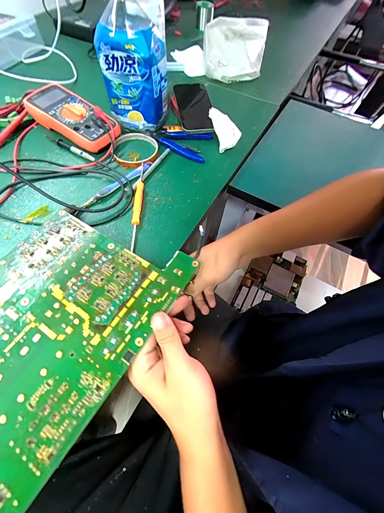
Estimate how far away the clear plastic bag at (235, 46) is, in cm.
52.3
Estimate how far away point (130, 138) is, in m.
0.416
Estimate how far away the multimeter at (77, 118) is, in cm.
42.9
